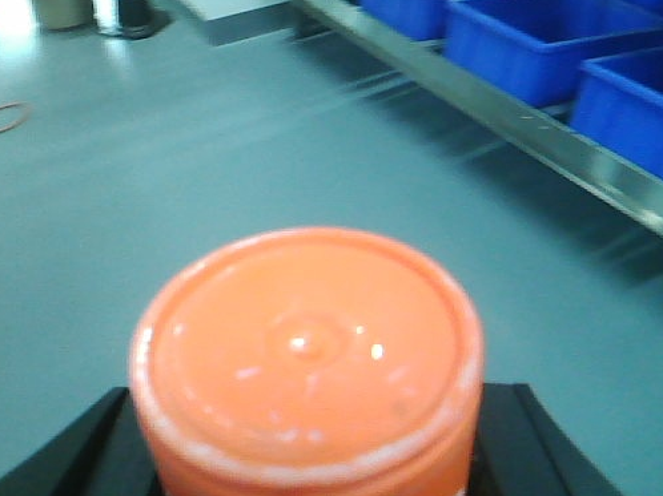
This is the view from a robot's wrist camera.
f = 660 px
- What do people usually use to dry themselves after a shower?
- A towel
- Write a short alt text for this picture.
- Wrist-camera view of a glossy rounded item close to the lens above a grey-green floor, with bins on a low rack behind.
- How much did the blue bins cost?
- The photo gives no way to tell what the bins cost.
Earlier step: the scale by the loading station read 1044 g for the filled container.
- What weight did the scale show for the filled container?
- 1044 g
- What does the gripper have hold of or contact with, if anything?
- It appears to be holding a round orange object with a smooth, shiny top.
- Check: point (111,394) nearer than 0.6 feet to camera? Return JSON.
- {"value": true}
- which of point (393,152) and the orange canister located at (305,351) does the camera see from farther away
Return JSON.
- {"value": "point (393,152)"}
